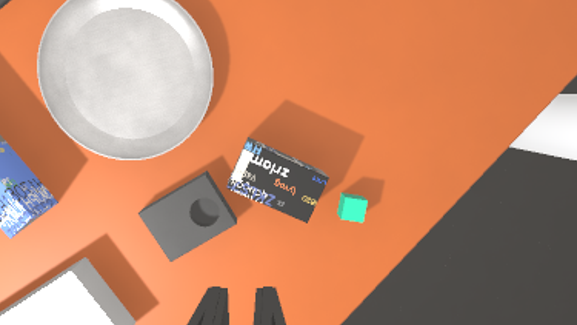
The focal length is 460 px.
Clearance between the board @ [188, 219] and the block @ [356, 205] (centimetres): 9
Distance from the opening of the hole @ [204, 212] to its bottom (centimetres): 1
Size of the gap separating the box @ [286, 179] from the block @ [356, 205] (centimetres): 2
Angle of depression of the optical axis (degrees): 81
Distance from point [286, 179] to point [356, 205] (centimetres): 7
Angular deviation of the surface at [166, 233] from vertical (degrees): 90
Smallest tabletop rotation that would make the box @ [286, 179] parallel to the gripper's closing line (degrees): 25
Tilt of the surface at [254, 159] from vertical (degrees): 90
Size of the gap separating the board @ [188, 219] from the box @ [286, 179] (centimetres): 1
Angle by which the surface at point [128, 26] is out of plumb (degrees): 90
